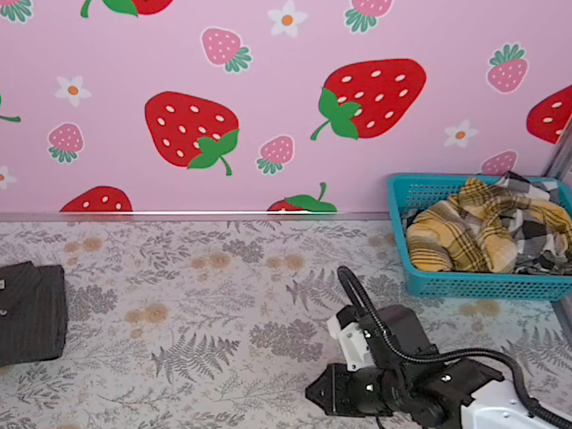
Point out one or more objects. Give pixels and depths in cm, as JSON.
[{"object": "grey white plaid shirt", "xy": [539, 249], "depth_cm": 101.5}, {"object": "yellow plaid shirt", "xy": [464, 233], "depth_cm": 105.6}, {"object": "teal plastic basket", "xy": [428, 285], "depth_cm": 105.5}]
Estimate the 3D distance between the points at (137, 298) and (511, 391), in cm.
68.6
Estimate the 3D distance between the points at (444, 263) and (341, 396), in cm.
41.0
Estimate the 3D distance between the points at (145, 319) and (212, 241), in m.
0.23
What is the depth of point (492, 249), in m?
1.05
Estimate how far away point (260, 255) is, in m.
1.18
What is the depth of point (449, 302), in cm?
109.7
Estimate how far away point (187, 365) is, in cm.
101.5
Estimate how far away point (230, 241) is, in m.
1.20
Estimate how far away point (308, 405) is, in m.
0.97
